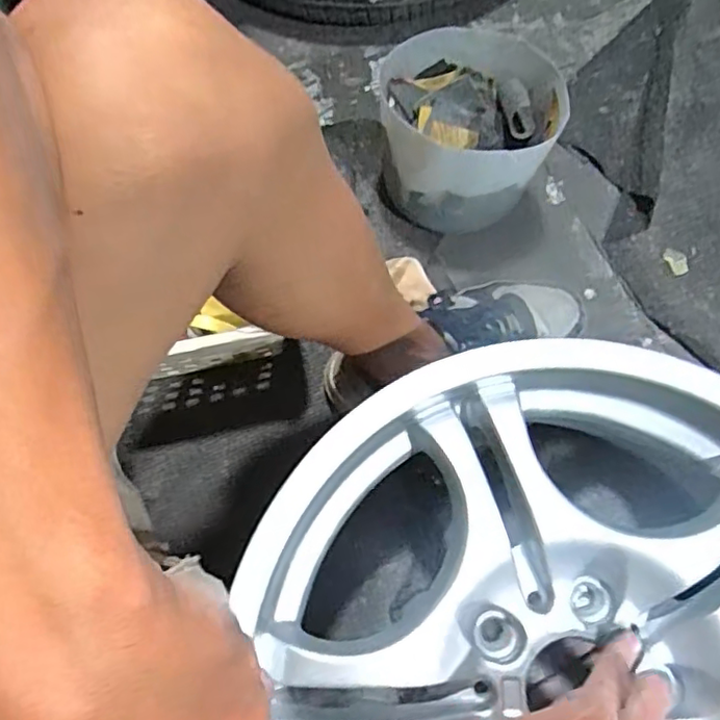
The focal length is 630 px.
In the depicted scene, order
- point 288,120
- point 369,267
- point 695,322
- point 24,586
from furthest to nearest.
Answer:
point 695,322
point 369,267
point 288,120
point 24,586

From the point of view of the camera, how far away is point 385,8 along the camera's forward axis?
74.2 cm

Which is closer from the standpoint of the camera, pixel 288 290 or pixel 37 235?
pixel 37 235

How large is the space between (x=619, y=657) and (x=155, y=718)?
13.43 inches

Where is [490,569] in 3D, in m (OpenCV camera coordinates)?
(0.089, 0.142, 0.430)

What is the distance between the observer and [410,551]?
602mm

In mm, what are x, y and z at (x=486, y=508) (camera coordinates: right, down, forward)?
(90, 105, 450)

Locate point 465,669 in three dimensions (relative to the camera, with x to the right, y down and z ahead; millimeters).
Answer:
(71, 208, 426)

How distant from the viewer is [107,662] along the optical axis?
14.5cm

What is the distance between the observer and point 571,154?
28.40 inches

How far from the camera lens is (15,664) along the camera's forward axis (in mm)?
137

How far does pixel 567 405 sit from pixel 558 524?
0.09 m

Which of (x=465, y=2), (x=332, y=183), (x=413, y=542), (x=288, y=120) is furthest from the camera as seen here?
(x=465, y=2)

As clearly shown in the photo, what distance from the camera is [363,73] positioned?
77.3 cm

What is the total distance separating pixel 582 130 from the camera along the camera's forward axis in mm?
722

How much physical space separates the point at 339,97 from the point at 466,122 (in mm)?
210

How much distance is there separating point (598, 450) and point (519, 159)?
0.936ft

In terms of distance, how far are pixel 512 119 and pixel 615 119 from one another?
0.648ft

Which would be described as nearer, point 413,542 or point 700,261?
point 413,542

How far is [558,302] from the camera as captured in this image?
629mm

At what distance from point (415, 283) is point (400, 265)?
1.11 inches

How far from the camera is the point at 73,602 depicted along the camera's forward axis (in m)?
0.14

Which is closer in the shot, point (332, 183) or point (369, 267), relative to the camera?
point (332, 183)
